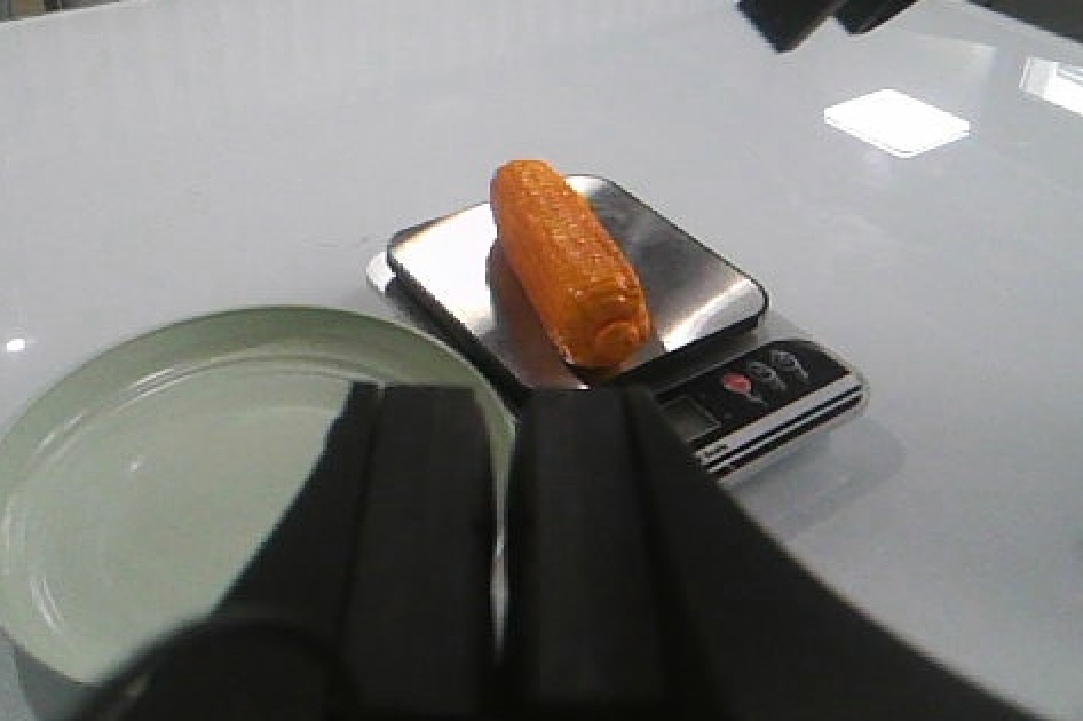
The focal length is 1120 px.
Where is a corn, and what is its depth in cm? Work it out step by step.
Position in the image: (578, 275)
Opposite edges: (523, 285), (610, 238)
Span in pixels = √((610 − 523)² + (285 − 238)²) = 99 px
Actual span ≈ 4.1 cm
Distance from the camera = focal length × actual span / span in pixels = 1120 × 4.1 / 99 = 46.4 cm
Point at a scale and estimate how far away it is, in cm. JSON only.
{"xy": [740, 387], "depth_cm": 47.3}
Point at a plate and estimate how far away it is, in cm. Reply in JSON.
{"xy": [129, 493], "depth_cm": 42.9}
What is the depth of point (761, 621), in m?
0.07
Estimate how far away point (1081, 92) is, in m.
0.80
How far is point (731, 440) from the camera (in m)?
0.45
